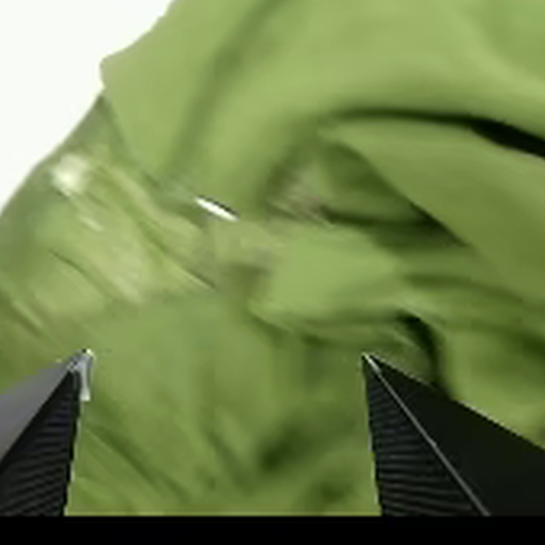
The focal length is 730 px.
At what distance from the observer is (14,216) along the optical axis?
0.343 metres

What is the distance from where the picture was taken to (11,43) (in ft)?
1.155

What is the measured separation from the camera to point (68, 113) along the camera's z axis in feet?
1.111

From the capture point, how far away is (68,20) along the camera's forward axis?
0.341 m

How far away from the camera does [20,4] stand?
1.152 feet

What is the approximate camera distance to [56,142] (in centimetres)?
34.0

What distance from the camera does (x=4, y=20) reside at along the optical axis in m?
0.354

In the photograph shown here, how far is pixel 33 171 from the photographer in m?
0.341

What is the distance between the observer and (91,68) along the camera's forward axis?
33.5 centimetres
